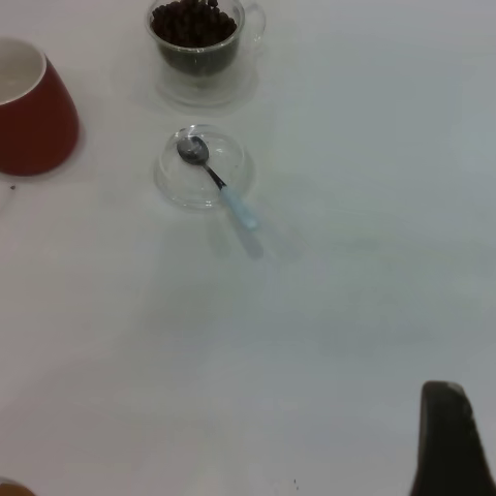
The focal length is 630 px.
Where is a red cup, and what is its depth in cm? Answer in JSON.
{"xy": [38, 123], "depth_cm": 51.0}
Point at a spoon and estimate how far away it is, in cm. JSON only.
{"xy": [192, 149], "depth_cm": 57.9}
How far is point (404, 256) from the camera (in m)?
0.54
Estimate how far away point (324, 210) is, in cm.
56.3
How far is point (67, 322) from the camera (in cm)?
49.4
